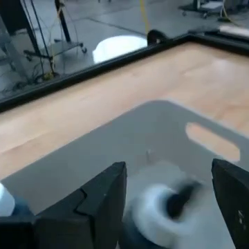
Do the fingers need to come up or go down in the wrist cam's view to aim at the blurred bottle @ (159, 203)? down
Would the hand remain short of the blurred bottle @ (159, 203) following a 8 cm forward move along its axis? no
